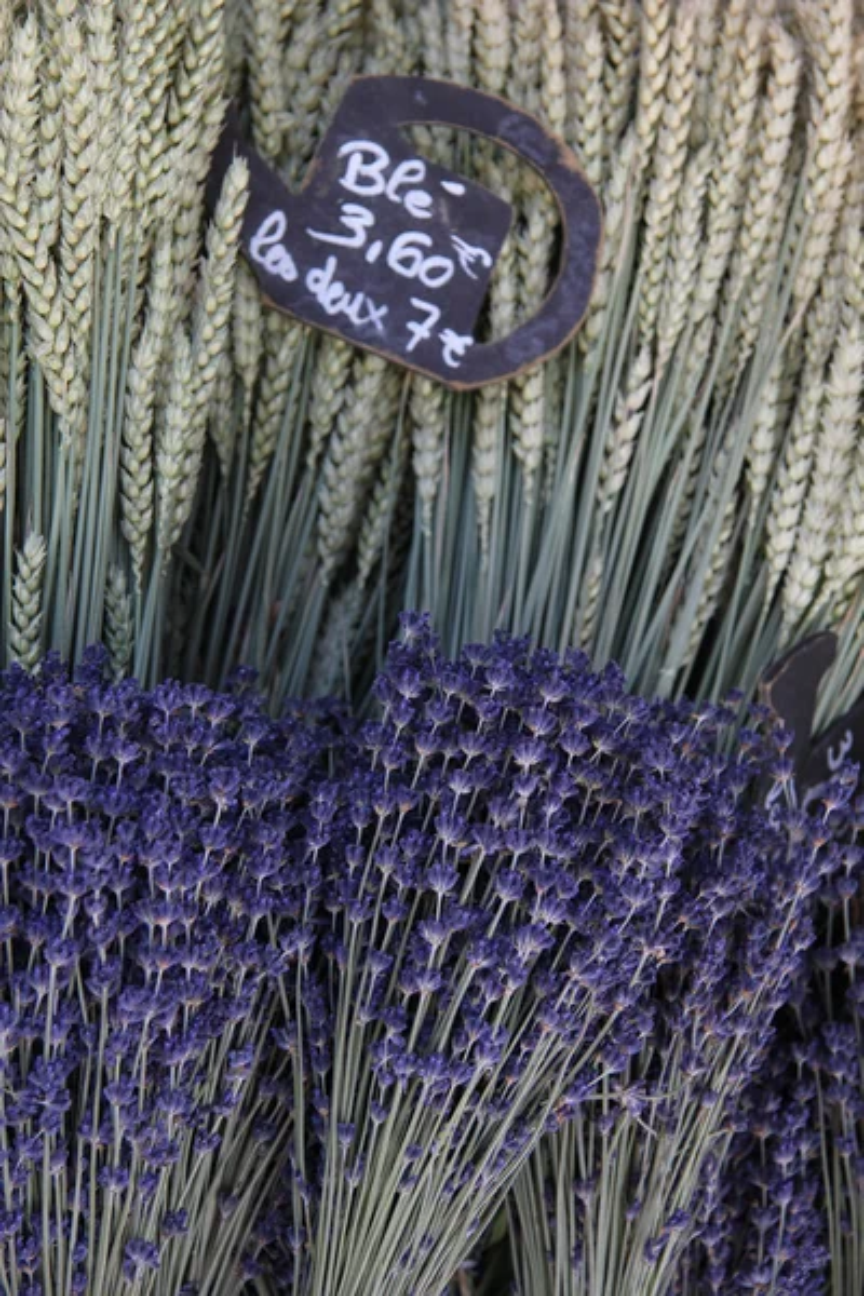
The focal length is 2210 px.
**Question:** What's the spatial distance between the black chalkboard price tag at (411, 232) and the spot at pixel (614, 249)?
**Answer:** Roughly 5.5 cm.

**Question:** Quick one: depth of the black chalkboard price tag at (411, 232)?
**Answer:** Roughly 59.3 cm.

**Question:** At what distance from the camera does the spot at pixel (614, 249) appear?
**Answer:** Roughly 59.9 cm.

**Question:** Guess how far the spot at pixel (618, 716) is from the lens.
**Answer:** Roughly 54.1 cm.

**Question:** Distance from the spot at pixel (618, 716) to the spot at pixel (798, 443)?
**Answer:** Roughly 10.3 cm.

